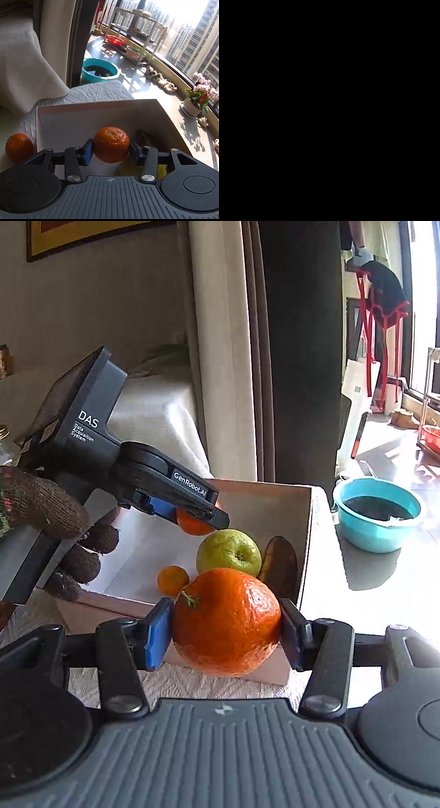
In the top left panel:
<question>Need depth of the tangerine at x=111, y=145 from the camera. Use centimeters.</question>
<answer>11.6 cm.</answer>
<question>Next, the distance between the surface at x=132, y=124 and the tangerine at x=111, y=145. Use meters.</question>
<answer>0.135 m.</answer>
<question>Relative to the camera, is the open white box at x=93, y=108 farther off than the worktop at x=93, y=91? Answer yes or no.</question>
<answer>No.</answer>
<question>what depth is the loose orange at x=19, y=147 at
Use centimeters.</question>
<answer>12.8 cm.</answer>
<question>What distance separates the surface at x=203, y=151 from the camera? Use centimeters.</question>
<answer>103.2 cm.</answer>
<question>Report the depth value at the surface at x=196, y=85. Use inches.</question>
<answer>48.4 in.</answer>
